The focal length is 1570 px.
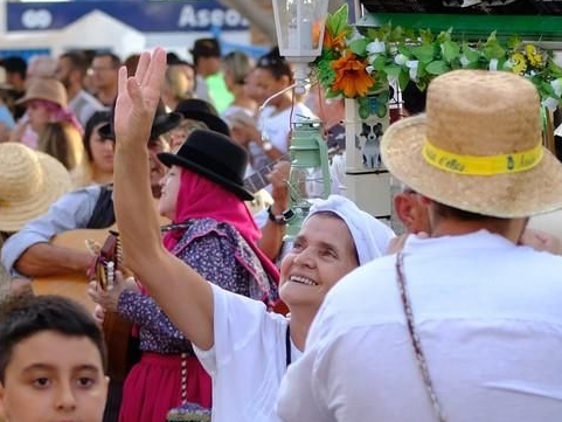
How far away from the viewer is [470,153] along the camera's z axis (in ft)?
10.0

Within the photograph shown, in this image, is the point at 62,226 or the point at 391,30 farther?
the point at 62,226

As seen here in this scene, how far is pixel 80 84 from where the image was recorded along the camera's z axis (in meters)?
15.9

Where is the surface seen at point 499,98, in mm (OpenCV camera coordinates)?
(426, -219, 3058)

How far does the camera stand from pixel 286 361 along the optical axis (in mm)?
4268

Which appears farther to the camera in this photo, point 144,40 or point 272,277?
point 144,40

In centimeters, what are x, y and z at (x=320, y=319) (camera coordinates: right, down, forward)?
(8, 22, 313)

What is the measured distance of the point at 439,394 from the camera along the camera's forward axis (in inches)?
116

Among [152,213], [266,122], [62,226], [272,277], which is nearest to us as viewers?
[152,213]

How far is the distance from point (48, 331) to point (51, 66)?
12.6m

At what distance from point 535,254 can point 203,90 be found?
465 inches

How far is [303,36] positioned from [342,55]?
18cm

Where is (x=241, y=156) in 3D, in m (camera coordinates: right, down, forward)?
(-0.16, -0.22, 6.27)

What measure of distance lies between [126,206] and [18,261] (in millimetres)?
3762

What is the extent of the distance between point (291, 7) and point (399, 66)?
707mm

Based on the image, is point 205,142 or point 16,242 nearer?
point 205,142

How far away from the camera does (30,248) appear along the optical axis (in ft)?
24.9

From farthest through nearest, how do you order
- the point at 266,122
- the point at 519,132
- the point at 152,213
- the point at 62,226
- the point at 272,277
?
the point at 266,122
the point at 62,226
the point at 272,277
the point at 152,213
the point at 519,132

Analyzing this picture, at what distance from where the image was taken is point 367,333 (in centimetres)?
301

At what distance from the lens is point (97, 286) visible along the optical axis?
6294 mm

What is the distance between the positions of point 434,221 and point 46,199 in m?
5.70

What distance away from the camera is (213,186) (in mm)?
6090

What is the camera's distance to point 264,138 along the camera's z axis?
10.5 m
